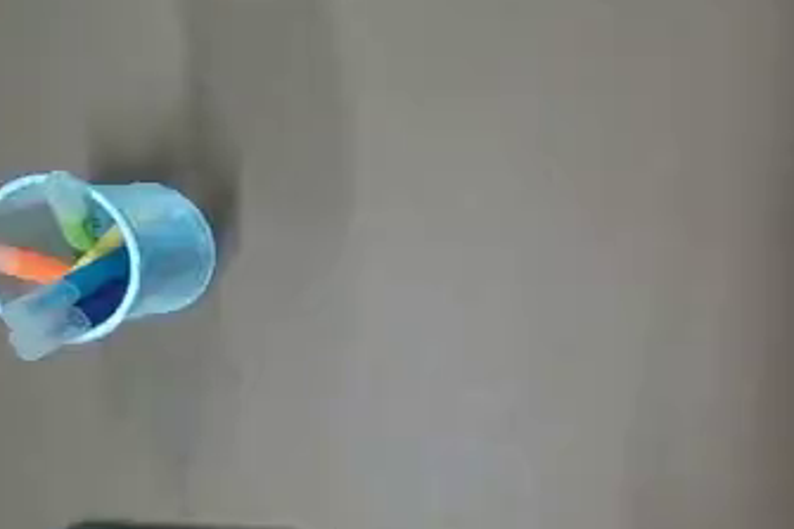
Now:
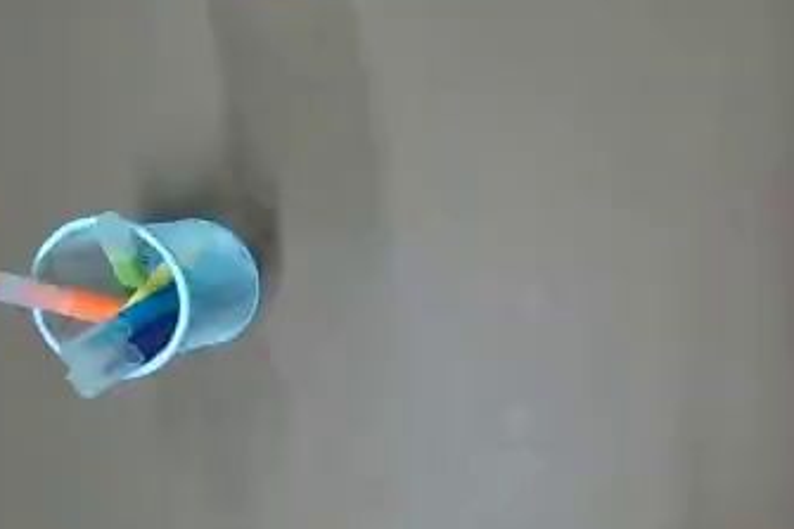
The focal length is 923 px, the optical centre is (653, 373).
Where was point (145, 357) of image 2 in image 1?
[91, 321]
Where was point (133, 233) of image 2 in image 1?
[85, 194]
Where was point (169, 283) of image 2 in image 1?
[120, 247]
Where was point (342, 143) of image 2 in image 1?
[306, 115]
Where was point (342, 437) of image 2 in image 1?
[293, 414]
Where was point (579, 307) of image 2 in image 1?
[540, 293]
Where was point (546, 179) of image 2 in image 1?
[513, 162]
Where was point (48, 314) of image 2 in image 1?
out of view
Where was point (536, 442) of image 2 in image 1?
[491, 427]
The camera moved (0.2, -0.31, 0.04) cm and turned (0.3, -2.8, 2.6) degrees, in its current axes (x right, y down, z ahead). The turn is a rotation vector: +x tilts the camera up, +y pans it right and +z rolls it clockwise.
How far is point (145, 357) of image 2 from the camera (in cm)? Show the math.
Match in image 1: (91, 321)
Lens distortion: small
Corrected for the turn = (91, 321) rotated by (-0.3, 2.8, -2.6) degrees = (150, 351)
Shift in y = 351 − 357 = -6 px, too small to triangulate
Estimated depth ≈ 51.0 cm
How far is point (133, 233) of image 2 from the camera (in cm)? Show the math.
Match in image 1: (85, 194)
Lens distortion: small
Corrected for the turn = (85, 194) rotated by (-0.3, 2.8, -2.6) degrees = (139, 228)
Shift in x = 139 − 133 = 6 px, too small to triangulate
Estimated depth ≈ 50.0 cm
